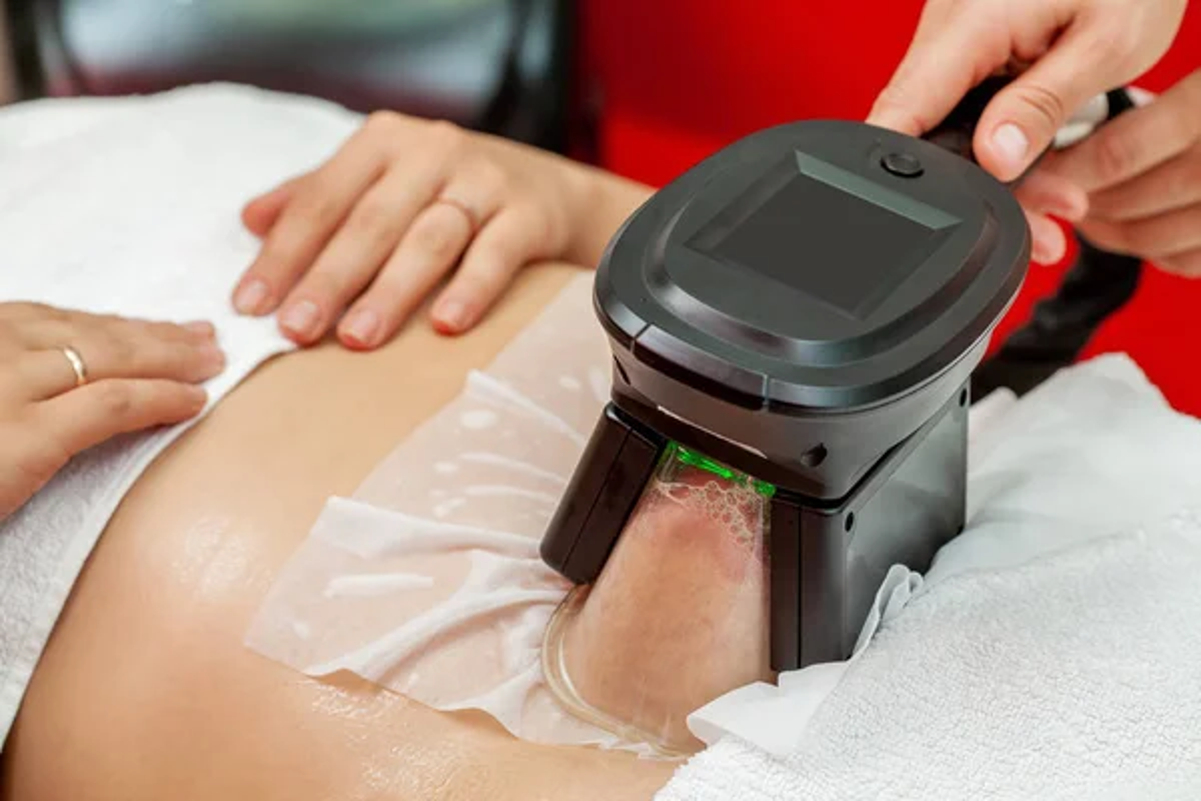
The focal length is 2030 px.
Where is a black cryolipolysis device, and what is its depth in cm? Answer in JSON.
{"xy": [815, 353], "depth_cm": 69.5}
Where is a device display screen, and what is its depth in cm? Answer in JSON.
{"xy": [823, 239], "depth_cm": 73.4}
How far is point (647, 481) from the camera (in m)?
0.768
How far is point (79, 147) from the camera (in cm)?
102.6
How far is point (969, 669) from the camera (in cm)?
78.5
